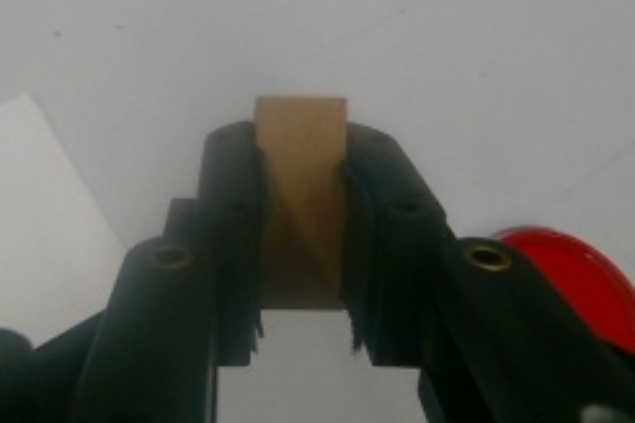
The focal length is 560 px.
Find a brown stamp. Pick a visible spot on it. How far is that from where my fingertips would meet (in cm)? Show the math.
Where the fingertips would meet: pixel (293, 187), depth ≈ 11.2 cm
Brown stamp: pixel (300, 194), depth ≈ 9.5 cm
Ahead = object depth - fingertip depth = 9.5 - 11.2 = -1.7 cm
Right of the fingertips ≈ 0.0 cm
Down from the fingertips ≈ 0.0 cm
Straight-line distance = sqrt(ahead^2 + right^2 + down^2) = sqrt((-1.7)^2 + 0.0^2 + 0.0^2) = 1.7 cm
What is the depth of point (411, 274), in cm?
7.7
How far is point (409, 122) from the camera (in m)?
0.262
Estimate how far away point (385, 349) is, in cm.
8.1
